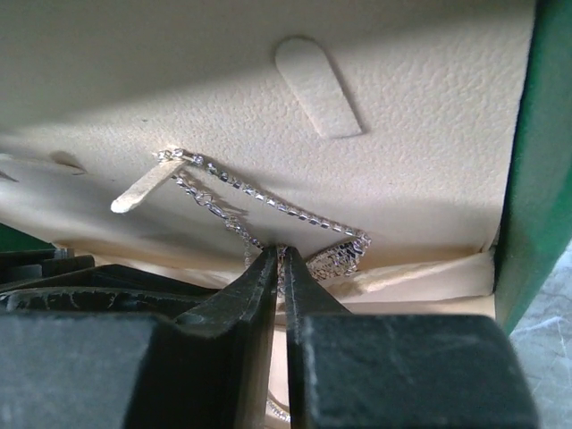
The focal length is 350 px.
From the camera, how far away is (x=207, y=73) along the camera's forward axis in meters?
0.06

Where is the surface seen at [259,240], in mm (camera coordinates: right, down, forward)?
(-12, 10, 128)

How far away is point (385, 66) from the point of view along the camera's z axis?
5.6 cm

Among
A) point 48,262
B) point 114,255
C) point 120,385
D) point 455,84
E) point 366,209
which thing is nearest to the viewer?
point 120,385

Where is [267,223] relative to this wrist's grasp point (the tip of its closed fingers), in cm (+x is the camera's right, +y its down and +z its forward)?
(-0.3, -1.5, -3.6)

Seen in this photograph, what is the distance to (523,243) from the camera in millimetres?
77

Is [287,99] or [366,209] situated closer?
[287,99]

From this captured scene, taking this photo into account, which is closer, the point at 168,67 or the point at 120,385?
the point at 120,385

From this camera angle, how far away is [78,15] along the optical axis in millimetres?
57

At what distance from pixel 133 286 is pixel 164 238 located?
0.03 metres

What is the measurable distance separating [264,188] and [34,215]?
0.402 feet

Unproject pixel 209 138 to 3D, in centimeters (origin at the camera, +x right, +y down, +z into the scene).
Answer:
(-1.9, -1.7, 8.1)

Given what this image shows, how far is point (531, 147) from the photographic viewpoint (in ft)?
0.20

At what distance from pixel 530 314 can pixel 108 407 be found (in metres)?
0.21

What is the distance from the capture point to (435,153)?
7.1cm

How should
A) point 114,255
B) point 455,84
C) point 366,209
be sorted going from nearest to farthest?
point 455,84
point 366,209
point 114,255

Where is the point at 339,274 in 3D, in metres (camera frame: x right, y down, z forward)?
(0.017, 0.023, 0.130)

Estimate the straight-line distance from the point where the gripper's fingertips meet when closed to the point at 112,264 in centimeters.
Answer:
7.3

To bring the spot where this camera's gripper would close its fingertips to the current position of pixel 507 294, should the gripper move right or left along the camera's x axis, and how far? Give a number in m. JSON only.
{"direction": "right", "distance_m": 0.072}

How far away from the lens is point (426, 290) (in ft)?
0.42

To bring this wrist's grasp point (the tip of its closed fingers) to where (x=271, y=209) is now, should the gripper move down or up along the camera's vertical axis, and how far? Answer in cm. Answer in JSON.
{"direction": "up", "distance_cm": 1.9}

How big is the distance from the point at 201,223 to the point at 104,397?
0.305 feet

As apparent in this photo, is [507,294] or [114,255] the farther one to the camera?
[114,255]

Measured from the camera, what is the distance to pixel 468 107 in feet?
0.20

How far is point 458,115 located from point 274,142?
37 mm

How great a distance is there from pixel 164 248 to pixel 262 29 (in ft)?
0.42

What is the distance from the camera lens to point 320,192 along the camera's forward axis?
0.09 metres
